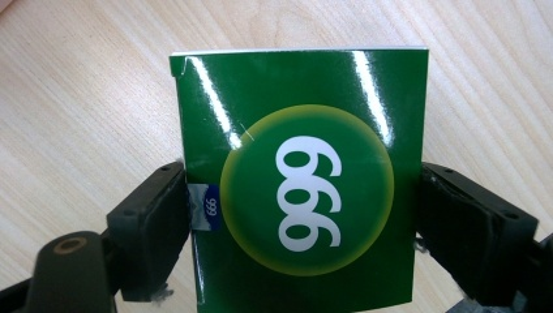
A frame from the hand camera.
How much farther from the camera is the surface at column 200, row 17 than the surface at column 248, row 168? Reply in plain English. Depth-wise, the surface at column 200, row 17 exceeds the surface at column 248, row 168 by 66 mm.
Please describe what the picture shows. A black two-fingered gripper holds a glossy green box, marked with large white digits inside a lighter-edged circle, above a light wood-grain surface.
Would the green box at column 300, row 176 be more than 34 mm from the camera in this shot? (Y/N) Y
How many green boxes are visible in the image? One green box
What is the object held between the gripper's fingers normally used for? Packaging and holding a product
